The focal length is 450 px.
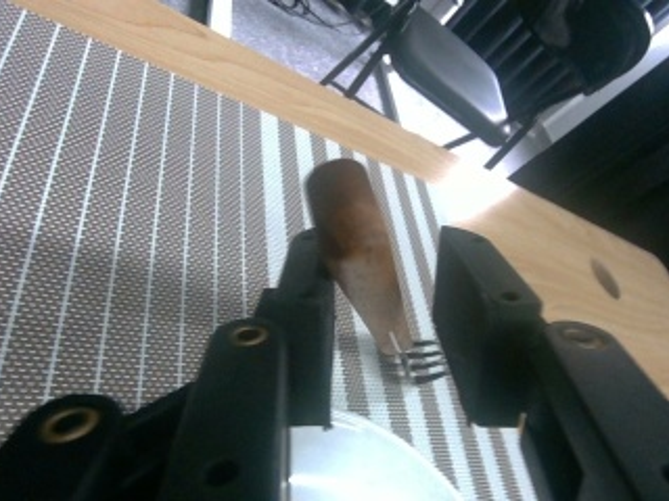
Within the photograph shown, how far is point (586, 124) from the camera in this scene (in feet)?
4.58

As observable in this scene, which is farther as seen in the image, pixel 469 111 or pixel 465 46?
pixel 465 46

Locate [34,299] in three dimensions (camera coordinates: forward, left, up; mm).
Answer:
(143, 94, -15)

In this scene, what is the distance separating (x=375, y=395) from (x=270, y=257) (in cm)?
7.8

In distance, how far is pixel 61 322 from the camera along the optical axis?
0.472ft

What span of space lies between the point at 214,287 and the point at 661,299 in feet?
1.92

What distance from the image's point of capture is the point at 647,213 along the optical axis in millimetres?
1418

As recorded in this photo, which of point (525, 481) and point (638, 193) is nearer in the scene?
point (525, 481)

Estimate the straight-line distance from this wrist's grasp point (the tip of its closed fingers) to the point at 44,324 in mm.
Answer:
108

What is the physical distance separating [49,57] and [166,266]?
0.349 feet

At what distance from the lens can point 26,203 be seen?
0.514 ft

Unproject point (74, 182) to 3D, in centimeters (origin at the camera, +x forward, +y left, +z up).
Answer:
(17.1, 9.8, 2.6)

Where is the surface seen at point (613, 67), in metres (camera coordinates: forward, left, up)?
(0.885, -0.557, 0.365)

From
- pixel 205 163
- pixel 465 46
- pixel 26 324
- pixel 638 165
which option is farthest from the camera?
pixel 638 165

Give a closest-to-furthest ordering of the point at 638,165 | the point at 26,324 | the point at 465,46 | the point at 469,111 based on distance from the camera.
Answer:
the point at 26,324, the point at 469,111, the point at 465,46, the point at 638,165

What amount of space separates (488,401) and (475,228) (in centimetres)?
28.5

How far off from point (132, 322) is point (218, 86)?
14.9 cm

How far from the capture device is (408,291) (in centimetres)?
25.7

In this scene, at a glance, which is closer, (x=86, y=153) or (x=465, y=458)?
(x=86, y=153)

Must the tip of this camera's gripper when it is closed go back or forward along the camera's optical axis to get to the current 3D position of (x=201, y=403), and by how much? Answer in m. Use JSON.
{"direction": "back", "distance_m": 0.055}

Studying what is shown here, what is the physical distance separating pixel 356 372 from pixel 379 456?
0.138 feet

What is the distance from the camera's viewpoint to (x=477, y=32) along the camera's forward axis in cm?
179.7

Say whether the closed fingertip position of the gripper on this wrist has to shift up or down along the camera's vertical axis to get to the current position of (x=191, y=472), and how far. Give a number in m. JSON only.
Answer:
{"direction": "down", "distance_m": 0.017}

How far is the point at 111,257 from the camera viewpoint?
0.16 metres

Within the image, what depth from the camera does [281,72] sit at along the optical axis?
29.6cm

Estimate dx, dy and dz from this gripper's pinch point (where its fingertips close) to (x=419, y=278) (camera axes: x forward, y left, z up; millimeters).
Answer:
(156, -37, -10)

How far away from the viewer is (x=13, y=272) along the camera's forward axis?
0.14 m
